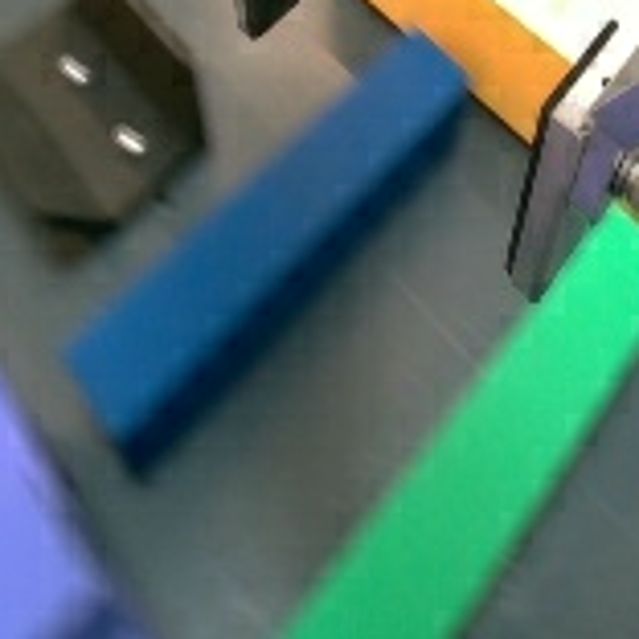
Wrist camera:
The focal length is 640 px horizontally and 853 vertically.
depth to the blue bar located at column 256, row 260:
0.26 m
farther from lens, the surface at column 346, row 595 or the surface at column 178, row 514:
the surface at column 178, row 514
depth to the surface at column 120, row 292:
0.30 m
camera depth of the surface at column 124, row 423:
0.24 m
the blue bar located at column 256, row 260 to the surface at column 325, row 325 dist:
0.05 m
deeper object, the surface at column 464, row 432 vs the surface at column 325, row 325:
the surface at column 325, row 325
the surface at column 124, row 423–the surface at column 120, row 292 distance:
0.08 m
